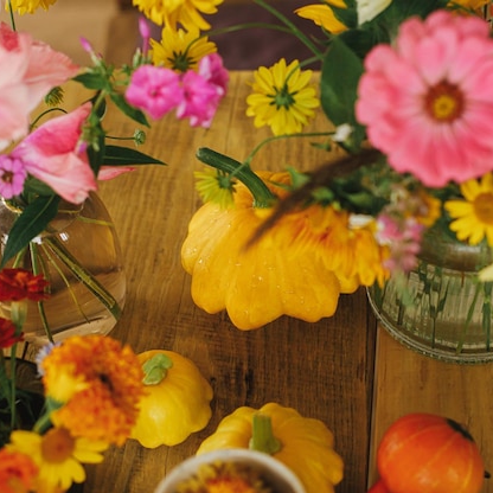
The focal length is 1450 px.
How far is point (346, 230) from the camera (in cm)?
80.5
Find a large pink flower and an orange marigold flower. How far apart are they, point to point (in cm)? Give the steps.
Large pink flower: pixel (445, 98), depth ≈ 71.5 cm
Orange marigold flower: pixel (98, 388), depth ≈ 76.9 cm
Difference in the image plane ≈ 23.0 cm
Depth difference = 76.9 − 71.5 = 5.4 cm
Straight-line distance = √(difference in the image plane² + depth difference²) = √(23.0² + 5.4²) = 23.6 cm
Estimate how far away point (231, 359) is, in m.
0.980
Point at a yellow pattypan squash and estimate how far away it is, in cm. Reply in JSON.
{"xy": [254, 267], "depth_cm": 96.8}
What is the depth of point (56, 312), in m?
0.967
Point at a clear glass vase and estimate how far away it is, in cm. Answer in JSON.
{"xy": [462, 307], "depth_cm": 91.6}
